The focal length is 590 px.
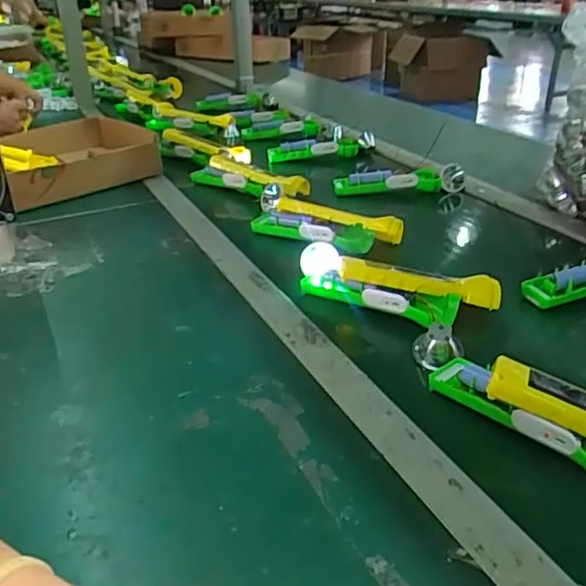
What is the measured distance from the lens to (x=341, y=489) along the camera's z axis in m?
0.40

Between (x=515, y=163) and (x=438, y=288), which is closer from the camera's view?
(x=438, y=288)

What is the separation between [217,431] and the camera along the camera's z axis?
45.8 centimetres

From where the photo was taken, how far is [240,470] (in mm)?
418

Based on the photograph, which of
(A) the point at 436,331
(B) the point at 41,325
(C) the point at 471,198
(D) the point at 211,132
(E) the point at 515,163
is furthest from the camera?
(E) the point at 515,163

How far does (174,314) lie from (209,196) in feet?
1.39

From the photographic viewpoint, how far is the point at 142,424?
460mm

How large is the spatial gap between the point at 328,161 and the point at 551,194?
0.41m

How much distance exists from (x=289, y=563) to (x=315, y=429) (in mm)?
118

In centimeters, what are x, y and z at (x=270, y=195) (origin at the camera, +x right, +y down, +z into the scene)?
(-3.3, -14.2, 86.4)

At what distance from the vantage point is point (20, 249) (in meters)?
0.75

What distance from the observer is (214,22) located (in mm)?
2105

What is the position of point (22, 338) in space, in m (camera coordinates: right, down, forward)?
(-0.256, 0.043, 0.562)

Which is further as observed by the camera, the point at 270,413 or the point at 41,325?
the point at 41,325

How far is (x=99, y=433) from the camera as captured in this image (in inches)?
17.87

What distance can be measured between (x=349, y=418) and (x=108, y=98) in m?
1.42

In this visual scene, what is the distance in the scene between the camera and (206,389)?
19.63 inches

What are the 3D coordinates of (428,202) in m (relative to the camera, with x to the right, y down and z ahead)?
(0.213, -0.142, 0.933)

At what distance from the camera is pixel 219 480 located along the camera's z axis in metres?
0.41

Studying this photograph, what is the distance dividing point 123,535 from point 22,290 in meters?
0.38

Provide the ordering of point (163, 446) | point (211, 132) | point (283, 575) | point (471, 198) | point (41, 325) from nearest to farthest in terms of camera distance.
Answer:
1. point (283, 575)
2. point (163, 446)
3. point (41, 325)
4. point (471, 198)
5. point (211, 132)

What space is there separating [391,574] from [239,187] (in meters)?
0.67

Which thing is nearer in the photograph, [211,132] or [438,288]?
[438,288]
